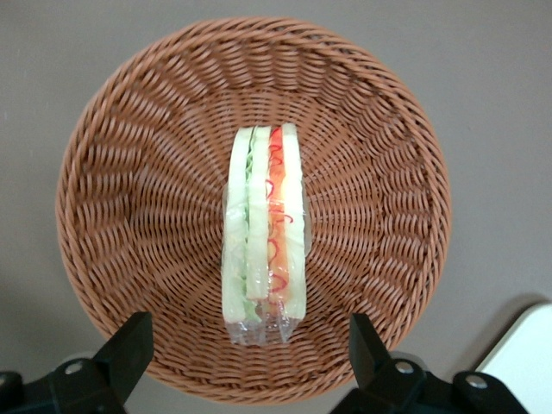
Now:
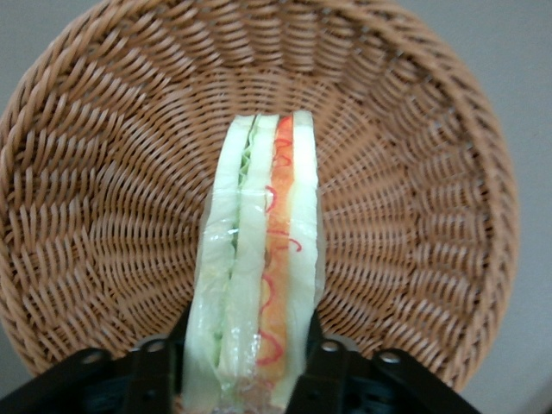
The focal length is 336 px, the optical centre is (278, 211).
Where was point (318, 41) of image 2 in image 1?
[300, 69]
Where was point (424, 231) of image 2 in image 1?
[388, 206]
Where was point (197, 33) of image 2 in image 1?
[209, 67]
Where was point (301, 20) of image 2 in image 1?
[286, 55]
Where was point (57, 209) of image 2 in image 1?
[107, 204]
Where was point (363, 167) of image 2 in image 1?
[339, 160]
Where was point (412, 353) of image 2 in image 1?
[383, 298]
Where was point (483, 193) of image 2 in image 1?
[424, 174]
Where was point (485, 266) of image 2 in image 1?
[429, 227]
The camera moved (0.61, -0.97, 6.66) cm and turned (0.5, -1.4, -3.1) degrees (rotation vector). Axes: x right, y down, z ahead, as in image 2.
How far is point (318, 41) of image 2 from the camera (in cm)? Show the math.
Match in image 1: (300, 69)
Lens distortion: small
Without the rotation = (300, 69) rotated by (-0.5, 1.4, 3.1) degrees = (316, 74)
Parallax in y = 74 − 41 = 33 px
Pixels from centre = 74 − 211 = -137 px
Depth = (focal length × move down − pixels from centre × move ahead) ÷ parallax = (336 × (-0.97) − (-137) × 6.66) ÷ 33 = (-325.92 − (-912.42)) ÷ 33 = 586.5 ÷ 33 = 17.8 cm
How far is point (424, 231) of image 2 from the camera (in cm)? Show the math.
Match in image 1: (388, 206)
Lens distortion: small
Without the rotation = (388, 206) rotated by (-0.5, 1.4, 3.1) degrees = (397, 215)
Parallax in x = 397 − 424 = -27 px
Pixels from centre = 397 − 278 = 119 px
Depth = (focal length × move right − pixels from centre × move ahead) ÷ parallax = (336 × 0.61 − 119 × 6.66) ÷ (-27) = (204.96 − 792.54) ÷ (-27) = -587.58 ÷ (-27) = 21.8 cm
